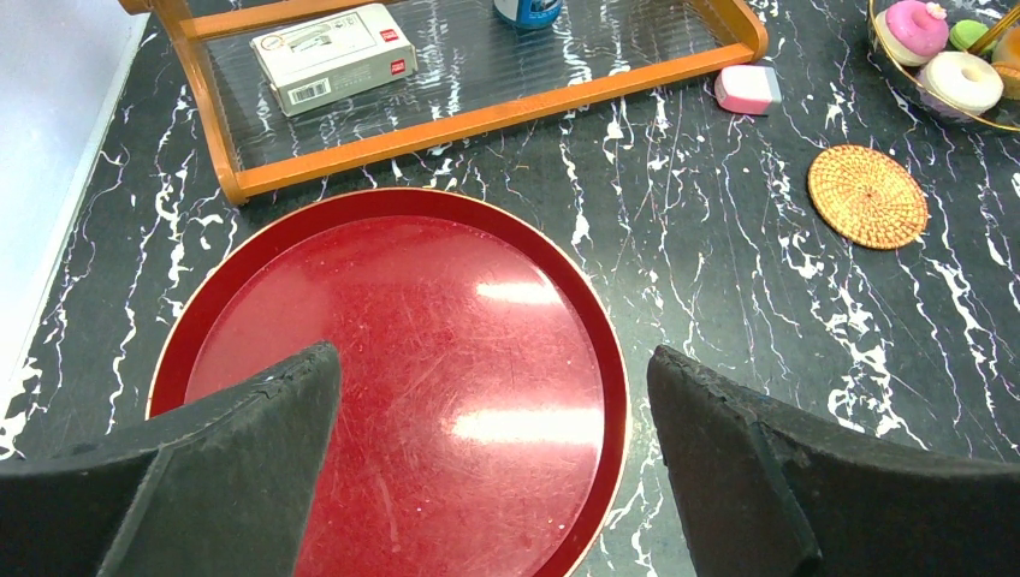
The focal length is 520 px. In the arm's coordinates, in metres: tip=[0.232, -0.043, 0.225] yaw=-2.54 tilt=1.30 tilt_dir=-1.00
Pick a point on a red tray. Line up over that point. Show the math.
Red tray: pixel (469, 480)
Where the gripper would land: (464, 450)
Offset right in the image ≈ 0.004 m
Offset up in the image ≈ -0.019 m
Image right, in the arm's axes = (cos(yaw), sin(yaw)) = (cos(-2.54), sin(-2.54)) = (-0.824, -0.566)
Image up, in the arm's axes = (-sin(yaw), cos(yaw)) = (0.566, -0.824)
Move = offset right × image right + offset up × image up = 0.004 × (-0.824, -0.566) + (-0.019) × (0.566, -0.824) = (-0.014, 0.013) m
New position = tip + move = (0.232, -0.043) + (-0.014, 0.013) = (0.218, -0.030) m
Length of the move = √((-0.014)² + 0.013²) = 0.019 m
Lined up already (within 0.02 m)? 0.019 < 0.02, so yes
